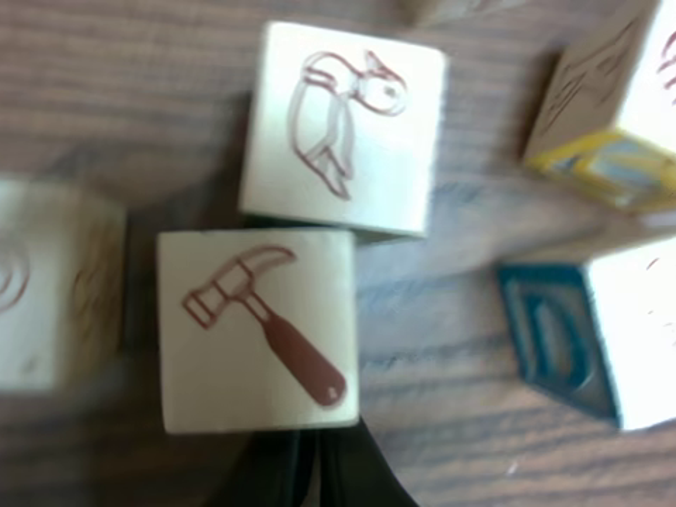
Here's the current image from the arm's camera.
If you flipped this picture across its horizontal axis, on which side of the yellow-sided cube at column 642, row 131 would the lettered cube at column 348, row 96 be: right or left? left
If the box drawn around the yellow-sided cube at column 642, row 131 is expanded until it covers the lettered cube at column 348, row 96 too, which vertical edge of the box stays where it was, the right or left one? right
